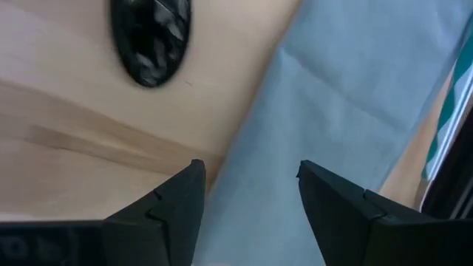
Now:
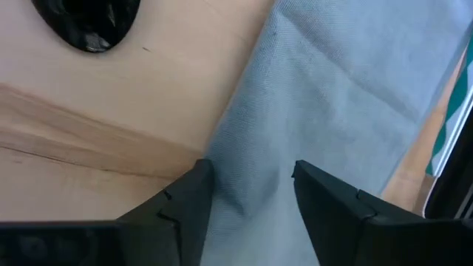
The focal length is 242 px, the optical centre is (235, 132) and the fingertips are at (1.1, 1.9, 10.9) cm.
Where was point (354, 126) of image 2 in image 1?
[349, 136]
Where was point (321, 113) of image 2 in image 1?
[320, 126]
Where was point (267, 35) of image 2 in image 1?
[274, 67]
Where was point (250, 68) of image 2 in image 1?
[261, 92]
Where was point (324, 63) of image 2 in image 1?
[321, 87]
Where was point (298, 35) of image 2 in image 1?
[299, 66]
